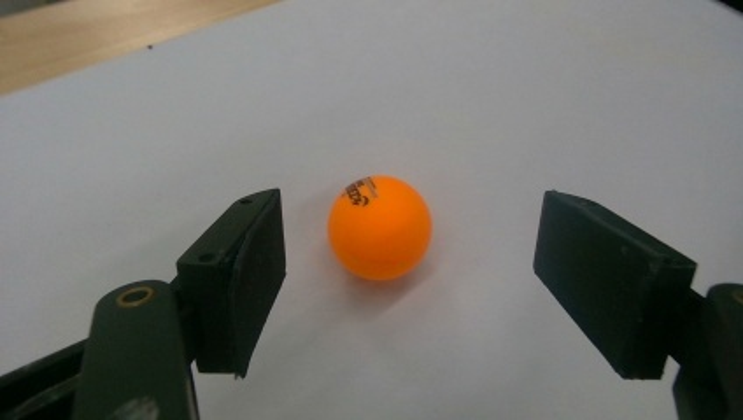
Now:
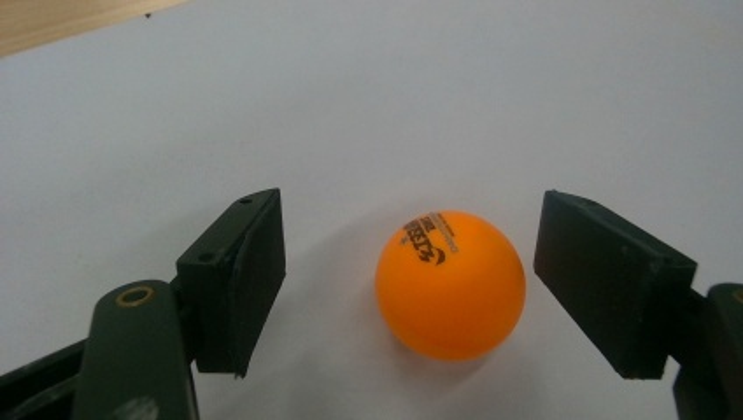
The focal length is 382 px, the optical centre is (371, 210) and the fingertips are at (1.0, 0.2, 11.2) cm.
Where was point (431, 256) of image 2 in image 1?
[359, 201]
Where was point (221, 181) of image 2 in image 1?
[216, 190]
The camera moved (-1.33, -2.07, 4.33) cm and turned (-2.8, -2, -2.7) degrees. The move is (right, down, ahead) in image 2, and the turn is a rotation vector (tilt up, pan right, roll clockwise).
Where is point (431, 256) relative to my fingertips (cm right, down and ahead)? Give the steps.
In image 1: (359, 201)
Lens distortion: small
Without the rotation = (359, 201) rotated by (2.8, 2, 2.7) degrees = (373, 182)
Disparity in y = 182 - 256 = -74 px
Pixels from centre = 182 - 210 = -28 px
Depth = (focal length * move down - pixels from centre * move ahead) / disparity = (382 * (-2.07) - (-28) * 4.33) / (-74) = (-790.74 - (-121.24)) / (-74) = -669.5 / (-74) = 9.0 cm
Right of the camera = (x - centre x) * depth / focal length = (431 - 371) * 9.0 / 382 = 1.4 cm
Down from the camera = (y - centre y) * depth / focal length = (256 - 210) * 9.0 / 382 = 1.1 cm
From the fingertips = (right, down, depth) - fingertips = (1.4, 1.1, 9.0) - (1.0, 0.2, 11.2) = (0.4, 0.9, -2.2) cm
Between the fingers? yes
